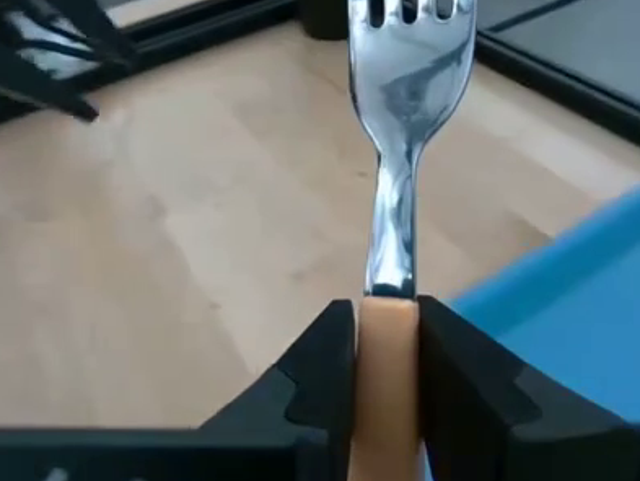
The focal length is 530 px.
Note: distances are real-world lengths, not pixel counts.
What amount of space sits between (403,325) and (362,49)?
0.192ft

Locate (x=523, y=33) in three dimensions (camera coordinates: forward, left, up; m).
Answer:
(2.066, -0.807, 0.821)

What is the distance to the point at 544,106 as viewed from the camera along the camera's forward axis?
0.388 meters

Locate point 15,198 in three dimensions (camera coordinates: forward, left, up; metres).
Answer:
(0.372, 0.215, 0.030)

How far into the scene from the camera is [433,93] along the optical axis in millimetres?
107

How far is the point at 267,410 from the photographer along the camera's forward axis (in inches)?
2.44

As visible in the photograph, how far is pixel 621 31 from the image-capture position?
200.7 cm

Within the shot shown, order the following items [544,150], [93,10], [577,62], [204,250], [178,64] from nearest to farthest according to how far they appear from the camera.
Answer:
[93,10] → [204,250] → [544,150] → [178,64] → [577,62]

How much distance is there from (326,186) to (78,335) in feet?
0.565

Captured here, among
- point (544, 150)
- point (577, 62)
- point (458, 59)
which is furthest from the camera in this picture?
point (577, 62)

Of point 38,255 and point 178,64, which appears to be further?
point 178,64

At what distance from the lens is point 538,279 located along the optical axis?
0.266m

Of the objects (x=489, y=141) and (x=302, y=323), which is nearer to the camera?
(x=302, y=323)

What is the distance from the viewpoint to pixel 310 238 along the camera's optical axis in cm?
31.8

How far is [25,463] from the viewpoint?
0.036 metres

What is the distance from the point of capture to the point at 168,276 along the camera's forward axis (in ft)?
1.012

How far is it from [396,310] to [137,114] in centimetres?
39.4

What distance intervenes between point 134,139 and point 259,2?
21.7 centimetres

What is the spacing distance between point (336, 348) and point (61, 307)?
26.7 centimetres

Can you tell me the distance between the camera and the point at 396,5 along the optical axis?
0.110 m

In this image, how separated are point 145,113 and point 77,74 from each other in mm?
82

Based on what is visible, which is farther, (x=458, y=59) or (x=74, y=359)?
(x=74, y=359)

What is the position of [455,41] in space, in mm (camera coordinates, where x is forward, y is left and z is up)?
(108, -28, 41)
